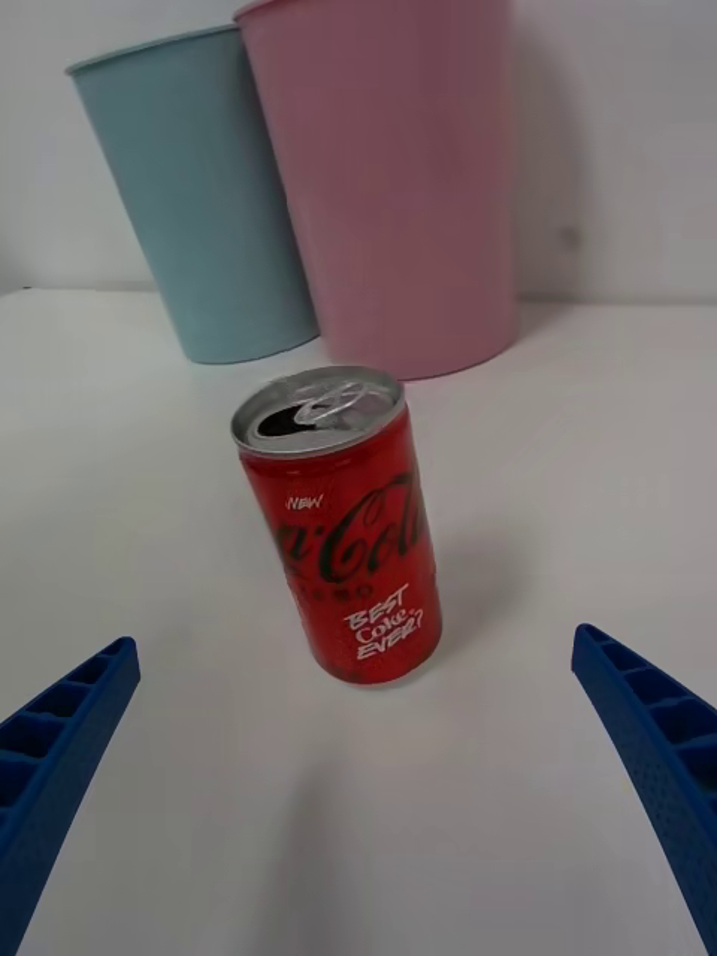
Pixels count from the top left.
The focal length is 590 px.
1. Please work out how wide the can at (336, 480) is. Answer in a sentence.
It measures about 1.8 in.
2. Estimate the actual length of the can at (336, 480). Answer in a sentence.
It comes to about 4.2 in.
